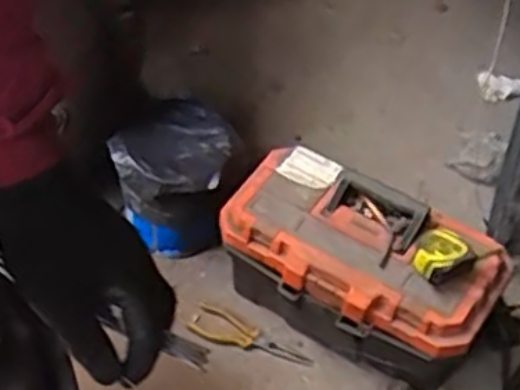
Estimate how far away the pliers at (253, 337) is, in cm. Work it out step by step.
Edges: (190, 314), (313, 363)
Actual size parallel to the image plane ≈ 20.4 cm
Size in pixels = √((313 − 190)² + (363 − 314)²) = 132 px
Focal length ≈ 840 px
Depth = focal length × actual size ÷ size in pixels = 840 × 20.4 ÷ 132 = 129.8 cm
